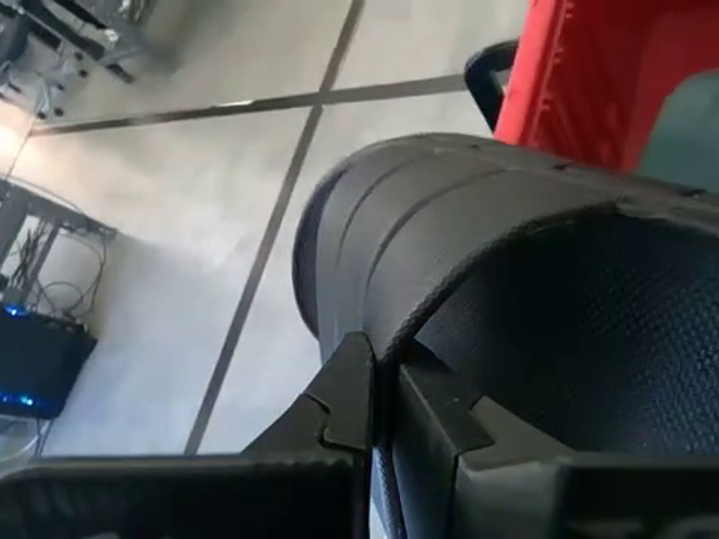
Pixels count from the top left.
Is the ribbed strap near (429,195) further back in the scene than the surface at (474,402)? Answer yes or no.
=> Yes
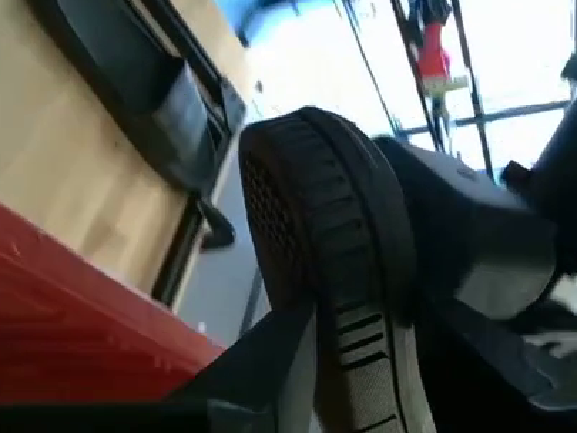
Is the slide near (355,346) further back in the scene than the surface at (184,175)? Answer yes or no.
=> No
